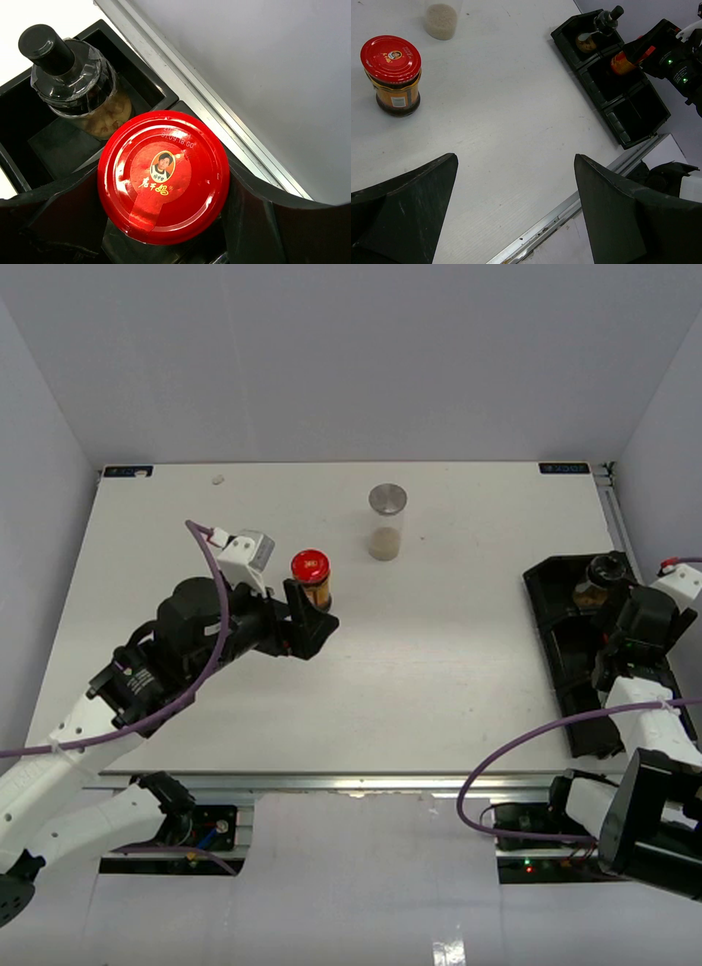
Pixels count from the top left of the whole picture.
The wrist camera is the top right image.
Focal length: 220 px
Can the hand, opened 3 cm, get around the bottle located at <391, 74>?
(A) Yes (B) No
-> B
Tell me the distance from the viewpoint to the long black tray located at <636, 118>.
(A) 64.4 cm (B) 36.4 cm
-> A
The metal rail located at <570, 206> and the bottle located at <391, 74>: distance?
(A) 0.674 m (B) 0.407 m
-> B
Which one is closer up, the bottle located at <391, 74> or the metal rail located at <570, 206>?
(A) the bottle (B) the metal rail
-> A
